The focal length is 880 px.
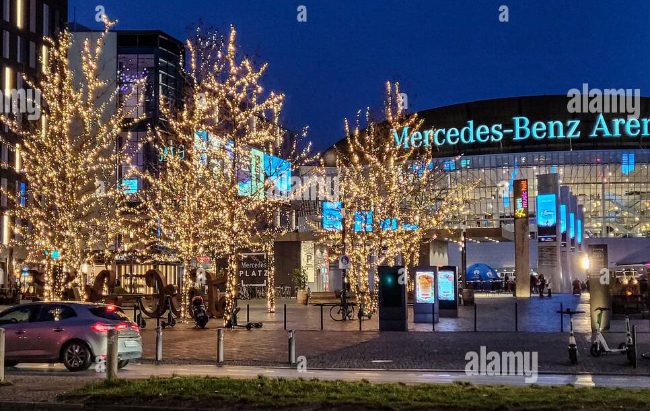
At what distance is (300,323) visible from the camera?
3572 cm

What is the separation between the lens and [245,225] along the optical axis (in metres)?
37.5

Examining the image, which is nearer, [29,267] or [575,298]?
[575,298]

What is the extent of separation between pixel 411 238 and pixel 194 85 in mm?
14884

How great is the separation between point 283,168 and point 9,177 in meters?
44.3

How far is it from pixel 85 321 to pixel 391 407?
9613 mm

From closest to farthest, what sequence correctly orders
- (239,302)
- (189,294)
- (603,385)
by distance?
(603,385) → (189,294) → (239,302)

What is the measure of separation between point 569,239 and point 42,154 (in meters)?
52.7

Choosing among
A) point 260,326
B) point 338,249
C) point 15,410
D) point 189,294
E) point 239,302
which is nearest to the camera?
point 15,410

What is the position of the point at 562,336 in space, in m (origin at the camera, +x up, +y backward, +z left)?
(-3.98, -26.90, -7.20)

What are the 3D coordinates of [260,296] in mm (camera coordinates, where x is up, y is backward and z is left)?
(-7116, -69089, 5107)

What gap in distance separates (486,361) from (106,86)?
35170 millimetres

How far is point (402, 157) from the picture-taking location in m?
46.9

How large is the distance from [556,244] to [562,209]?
3.89 m

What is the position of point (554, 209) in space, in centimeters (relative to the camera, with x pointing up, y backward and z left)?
(-35, -6986, -1802)

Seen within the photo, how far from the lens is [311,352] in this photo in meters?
23.3

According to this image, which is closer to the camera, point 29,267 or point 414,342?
point 414,342

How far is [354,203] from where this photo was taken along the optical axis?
44.1m

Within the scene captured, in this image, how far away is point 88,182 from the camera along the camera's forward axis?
130ft

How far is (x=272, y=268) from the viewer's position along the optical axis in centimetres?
4197

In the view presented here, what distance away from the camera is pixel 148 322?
36.9 metres

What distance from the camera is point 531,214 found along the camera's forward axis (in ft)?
256

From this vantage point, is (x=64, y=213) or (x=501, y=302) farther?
(x=501, y=302)
